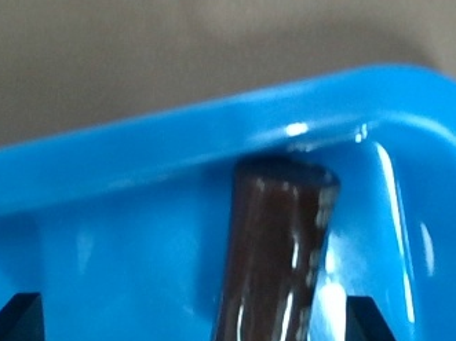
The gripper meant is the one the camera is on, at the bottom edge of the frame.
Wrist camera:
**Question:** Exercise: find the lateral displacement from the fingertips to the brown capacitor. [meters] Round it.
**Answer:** About 0.02 m right, I think.

